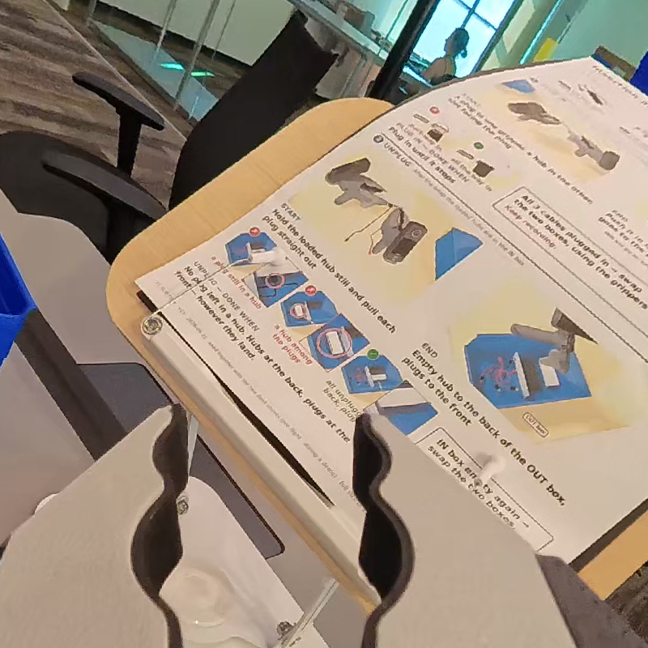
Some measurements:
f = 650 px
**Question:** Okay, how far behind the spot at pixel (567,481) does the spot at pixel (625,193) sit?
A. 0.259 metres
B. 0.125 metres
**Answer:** B

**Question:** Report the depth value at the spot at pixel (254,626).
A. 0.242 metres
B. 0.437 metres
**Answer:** B

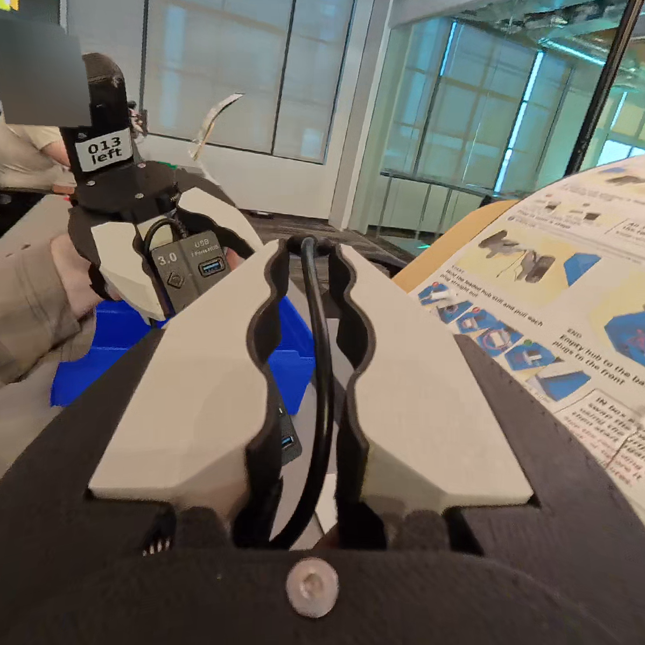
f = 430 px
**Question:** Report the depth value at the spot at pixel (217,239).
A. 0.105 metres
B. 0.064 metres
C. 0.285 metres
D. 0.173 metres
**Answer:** C

